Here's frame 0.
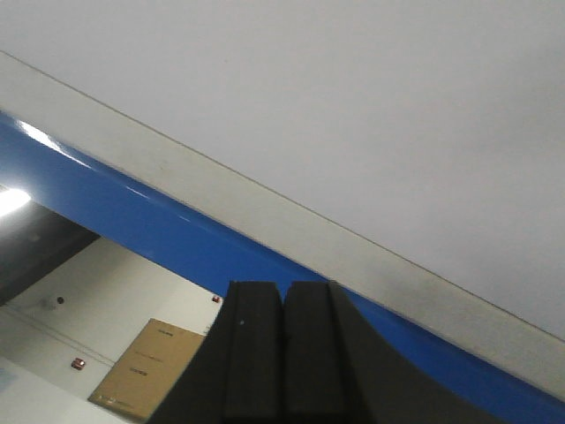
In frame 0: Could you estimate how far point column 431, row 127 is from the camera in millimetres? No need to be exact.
186 millimetres

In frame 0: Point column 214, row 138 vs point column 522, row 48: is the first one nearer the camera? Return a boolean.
False

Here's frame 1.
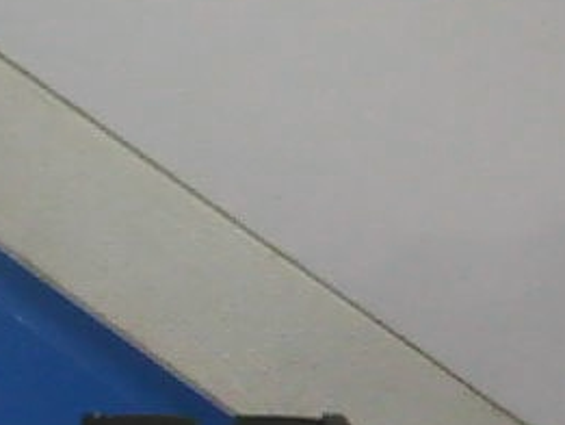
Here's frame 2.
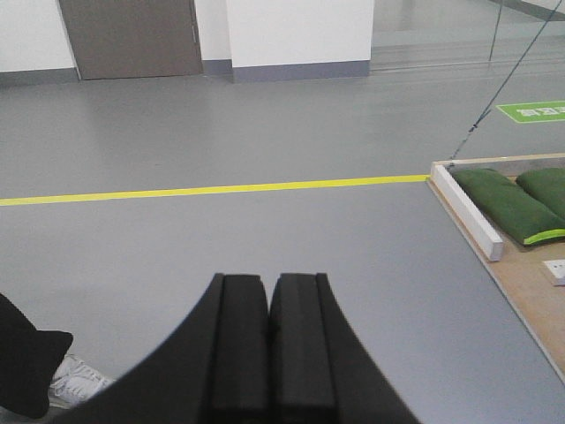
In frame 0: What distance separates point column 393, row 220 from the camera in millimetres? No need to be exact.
216 millimetres

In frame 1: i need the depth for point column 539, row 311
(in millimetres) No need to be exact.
203 millimetres

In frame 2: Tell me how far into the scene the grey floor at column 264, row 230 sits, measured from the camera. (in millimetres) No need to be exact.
1614 millimetres

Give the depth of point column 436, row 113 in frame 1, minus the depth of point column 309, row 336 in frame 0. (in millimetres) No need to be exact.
101 millimetres

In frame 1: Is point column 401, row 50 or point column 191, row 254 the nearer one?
Point column 401, row 50

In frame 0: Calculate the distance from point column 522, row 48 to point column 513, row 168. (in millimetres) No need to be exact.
48 millimetres

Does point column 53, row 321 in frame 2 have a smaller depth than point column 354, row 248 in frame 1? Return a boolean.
False

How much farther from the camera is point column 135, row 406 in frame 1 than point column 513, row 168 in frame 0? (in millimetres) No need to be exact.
44 millimetres

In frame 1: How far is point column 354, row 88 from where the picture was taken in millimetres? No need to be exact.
196 millimetres

